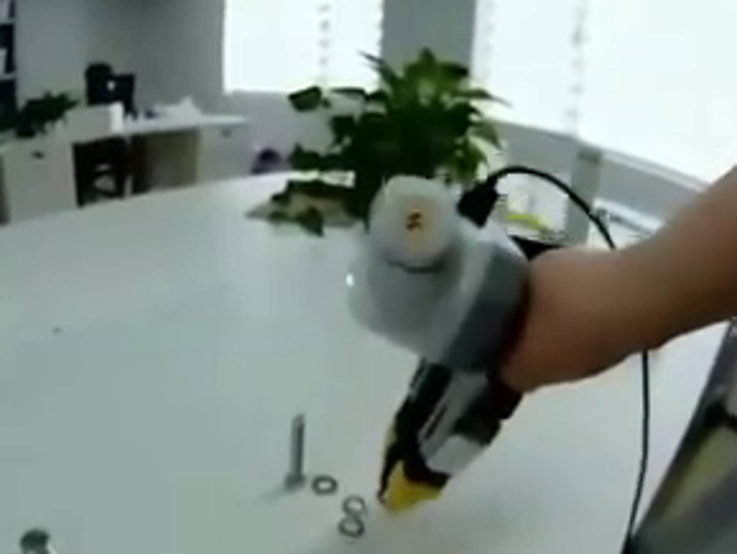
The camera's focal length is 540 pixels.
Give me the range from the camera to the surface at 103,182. 3461 mm or so.
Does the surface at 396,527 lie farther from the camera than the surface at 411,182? Yes
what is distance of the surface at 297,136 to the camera Its depth is about 3768 mm.
